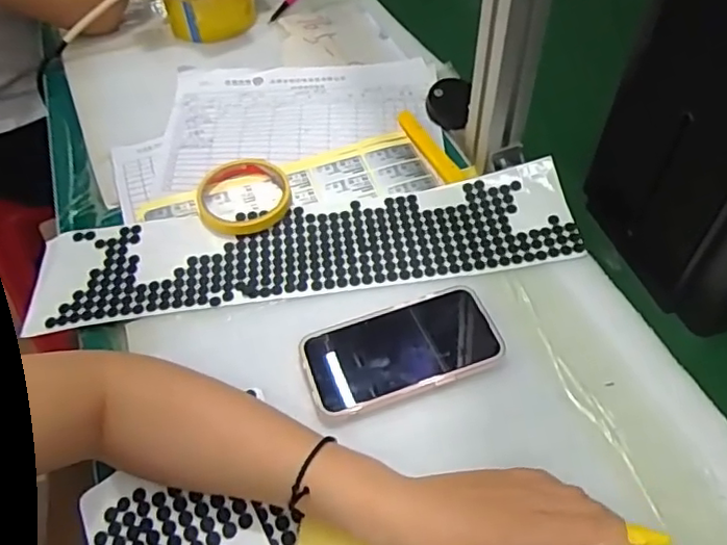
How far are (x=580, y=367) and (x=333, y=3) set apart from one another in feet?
1.949

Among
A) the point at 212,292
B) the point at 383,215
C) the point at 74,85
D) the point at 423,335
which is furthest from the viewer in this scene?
the point at 74,85

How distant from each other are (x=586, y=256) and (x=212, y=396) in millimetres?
329

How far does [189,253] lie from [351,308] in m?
0.165

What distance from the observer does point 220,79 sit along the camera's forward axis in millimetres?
708

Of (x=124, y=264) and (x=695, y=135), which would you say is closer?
(x=695, y=135)

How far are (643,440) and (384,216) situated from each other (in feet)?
0.949

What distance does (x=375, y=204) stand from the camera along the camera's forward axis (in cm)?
59.6

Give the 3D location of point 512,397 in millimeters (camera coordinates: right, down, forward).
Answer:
(110, 93, 459)

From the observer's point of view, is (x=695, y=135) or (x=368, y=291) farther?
(x=368, y=291)

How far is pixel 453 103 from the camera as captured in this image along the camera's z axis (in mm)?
663

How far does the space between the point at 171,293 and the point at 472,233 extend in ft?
0.892

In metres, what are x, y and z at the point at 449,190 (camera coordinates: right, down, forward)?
(0.082, -0.078, 0.597)

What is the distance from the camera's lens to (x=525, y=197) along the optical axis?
1.893 feet

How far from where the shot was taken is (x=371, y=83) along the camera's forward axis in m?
0.694

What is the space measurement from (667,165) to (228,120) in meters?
0.434

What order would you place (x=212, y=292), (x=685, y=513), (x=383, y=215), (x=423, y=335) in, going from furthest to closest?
(x=383, y=215) > (x=212, y=292) > (x=423, y=335) > (x=685, y=513)

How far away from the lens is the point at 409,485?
1.262 feet

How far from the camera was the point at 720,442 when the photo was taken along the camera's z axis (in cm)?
43.1

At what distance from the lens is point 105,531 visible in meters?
0.426

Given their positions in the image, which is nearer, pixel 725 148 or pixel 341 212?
pixel 725 148

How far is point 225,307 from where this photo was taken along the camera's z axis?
0.524 m

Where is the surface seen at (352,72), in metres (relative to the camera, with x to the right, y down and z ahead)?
(-0.012, -0.226, 0.704)
